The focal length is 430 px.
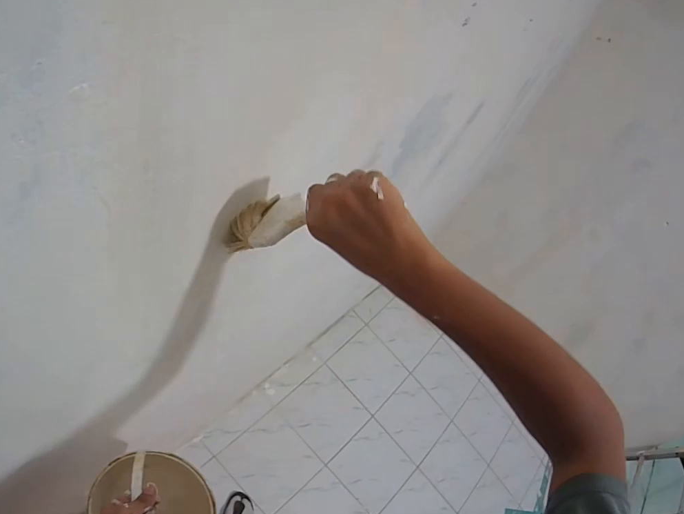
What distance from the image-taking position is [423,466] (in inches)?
65.36

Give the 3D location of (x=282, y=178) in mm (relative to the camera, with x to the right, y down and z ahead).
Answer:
(-62, -85, 455)

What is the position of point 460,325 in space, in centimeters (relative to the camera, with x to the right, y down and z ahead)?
(9.7, 5.1, 33.0)

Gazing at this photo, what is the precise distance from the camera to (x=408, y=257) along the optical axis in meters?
0.332

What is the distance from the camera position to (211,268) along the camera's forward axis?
18.48 inches

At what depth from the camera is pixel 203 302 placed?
52.6cm

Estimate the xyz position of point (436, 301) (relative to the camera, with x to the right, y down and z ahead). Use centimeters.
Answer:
(7.5, 3.3, 33.0)

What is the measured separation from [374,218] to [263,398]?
136.3cm

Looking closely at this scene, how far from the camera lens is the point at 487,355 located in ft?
1.075

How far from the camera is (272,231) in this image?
0.414 metres

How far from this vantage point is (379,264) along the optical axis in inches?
13.60

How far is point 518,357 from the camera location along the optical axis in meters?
0.324

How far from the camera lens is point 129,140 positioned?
0.766ft
